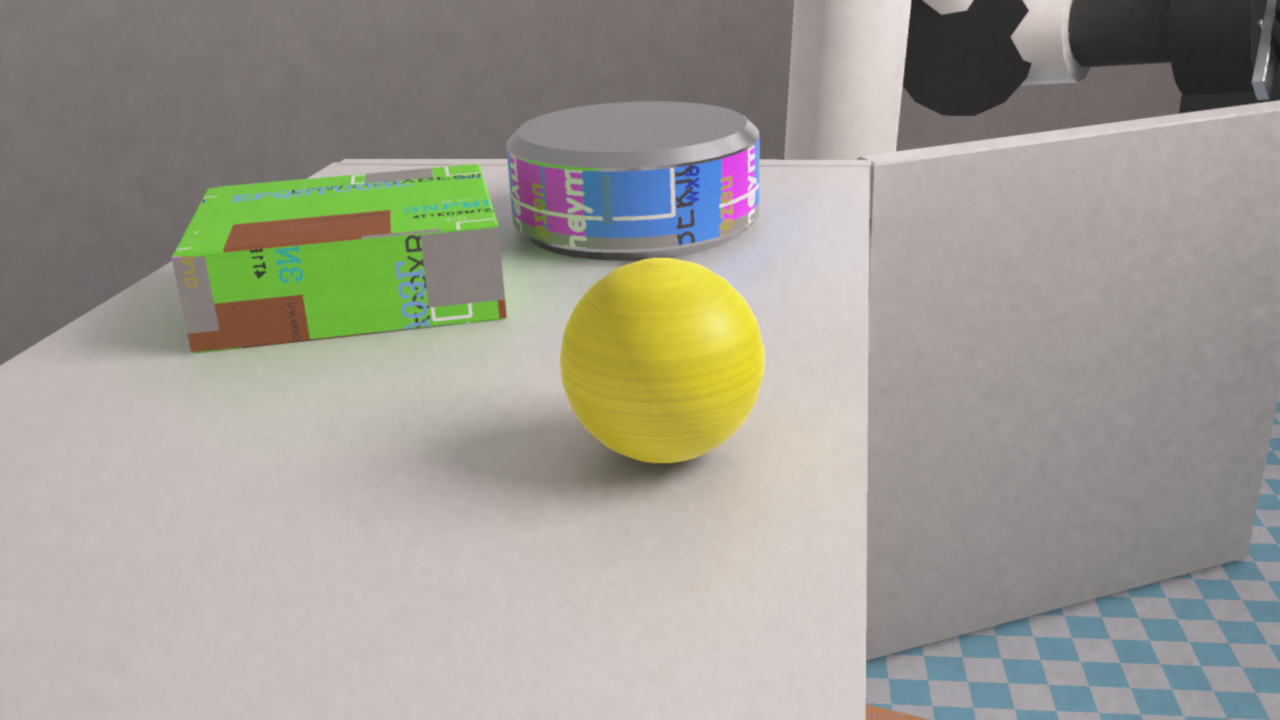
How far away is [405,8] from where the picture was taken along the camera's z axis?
2518 millimetres

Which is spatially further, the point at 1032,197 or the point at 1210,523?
the point at 1210,523

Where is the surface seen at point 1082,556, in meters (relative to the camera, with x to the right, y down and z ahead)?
(0.223, 0.099, 0.598)

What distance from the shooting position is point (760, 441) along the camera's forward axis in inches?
10.23

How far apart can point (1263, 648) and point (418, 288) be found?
0.470 meters

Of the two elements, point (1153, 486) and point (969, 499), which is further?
point (1153, 486)

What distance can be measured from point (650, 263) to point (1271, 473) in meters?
0.629

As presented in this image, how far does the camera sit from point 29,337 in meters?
2.515

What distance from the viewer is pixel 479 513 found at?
23.7 centimetres

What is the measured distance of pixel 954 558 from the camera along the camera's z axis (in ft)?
1.867

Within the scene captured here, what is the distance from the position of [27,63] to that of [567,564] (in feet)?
8.196

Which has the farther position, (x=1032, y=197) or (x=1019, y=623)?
(x=1019, y=623)

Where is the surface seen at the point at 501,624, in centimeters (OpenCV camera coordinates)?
(-2.4, 4.5, 20.2)

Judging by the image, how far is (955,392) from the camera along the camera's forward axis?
0.532 meters

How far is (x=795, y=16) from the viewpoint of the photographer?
642mm

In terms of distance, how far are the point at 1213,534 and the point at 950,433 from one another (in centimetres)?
19.1

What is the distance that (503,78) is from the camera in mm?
2640
